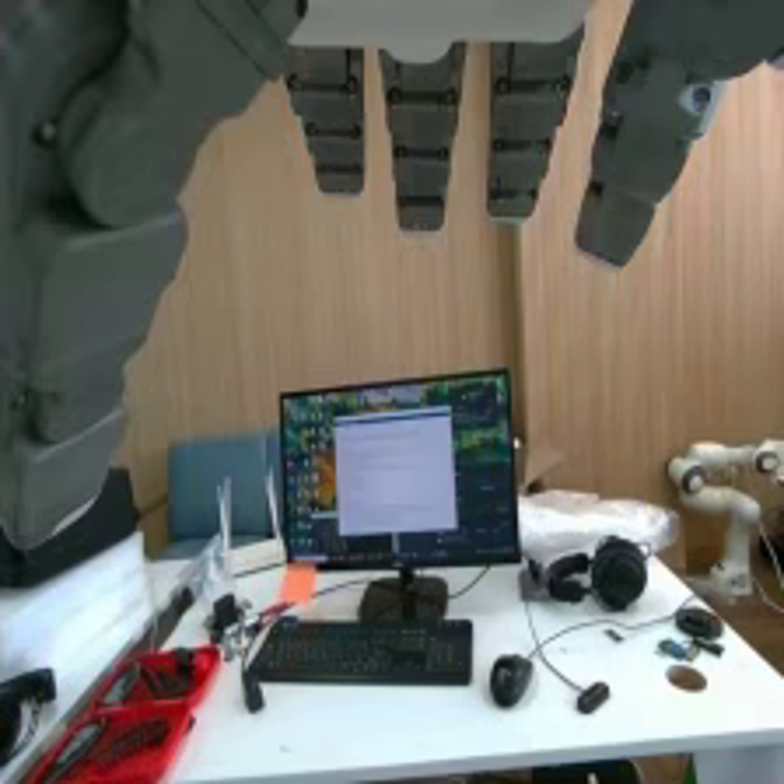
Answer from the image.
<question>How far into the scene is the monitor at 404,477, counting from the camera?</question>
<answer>109.0 cm</answer>
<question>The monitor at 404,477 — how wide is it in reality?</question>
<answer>52.6 cm</answer>
